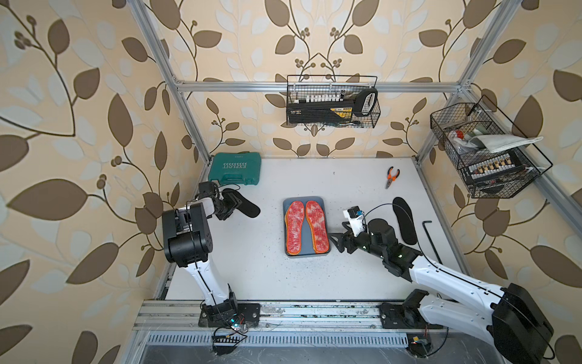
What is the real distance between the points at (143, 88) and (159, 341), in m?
0.851
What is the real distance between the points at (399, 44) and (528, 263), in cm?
83.0
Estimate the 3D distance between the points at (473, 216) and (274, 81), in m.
0.979
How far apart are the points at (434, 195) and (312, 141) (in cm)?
67.5
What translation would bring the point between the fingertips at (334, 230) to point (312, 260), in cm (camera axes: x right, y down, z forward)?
-7.5, 13.3, 7.1
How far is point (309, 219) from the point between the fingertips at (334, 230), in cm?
17.9
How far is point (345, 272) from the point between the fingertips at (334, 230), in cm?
18.1
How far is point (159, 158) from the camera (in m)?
0.856
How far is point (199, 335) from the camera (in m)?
0.722
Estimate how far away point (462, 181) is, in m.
0.732
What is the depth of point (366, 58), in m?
0.862
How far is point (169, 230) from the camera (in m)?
0.519
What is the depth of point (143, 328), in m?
0.732
